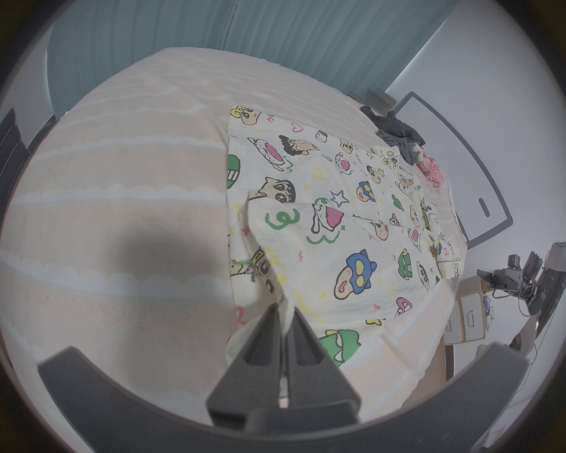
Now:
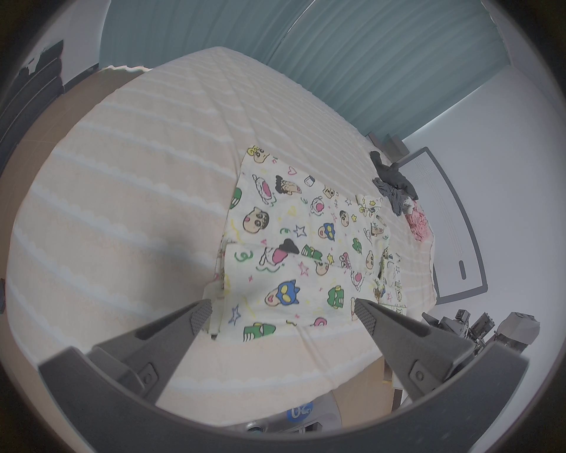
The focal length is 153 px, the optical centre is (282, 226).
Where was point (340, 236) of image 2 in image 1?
[379, 195]
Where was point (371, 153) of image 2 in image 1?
[362, 108]
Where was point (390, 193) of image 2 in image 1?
[397, 143]
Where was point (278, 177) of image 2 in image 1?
[282, 137]
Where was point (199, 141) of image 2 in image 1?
[162, 120]
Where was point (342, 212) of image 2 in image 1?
[369, 168]
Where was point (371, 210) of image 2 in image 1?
[393, 160]
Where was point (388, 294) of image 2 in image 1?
[445, 248]
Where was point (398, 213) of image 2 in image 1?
[411, 162]
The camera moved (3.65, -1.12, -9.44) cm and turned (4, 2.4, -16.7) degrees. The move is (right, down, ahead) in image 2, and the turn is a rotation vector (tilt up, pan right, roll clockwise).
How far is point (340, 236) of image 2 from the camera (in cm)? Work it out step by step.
Same point in image 1: (379, 195)
Lens distortion: too large to triangulate
Estimated depth ~ 35.9 cm
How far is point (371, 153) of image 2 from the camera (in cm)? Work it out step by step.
Same point in image 1: (362, 108)
Lens distortion: too large to triangulate
Estimated depth ~ 92.5 cm
